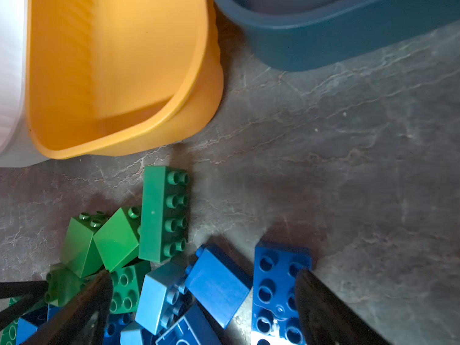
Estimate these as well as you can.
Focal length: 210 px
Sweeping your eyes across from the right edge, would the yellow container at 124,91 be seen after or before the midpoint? After.
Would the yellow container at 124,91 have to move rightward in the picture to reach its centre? Yes.
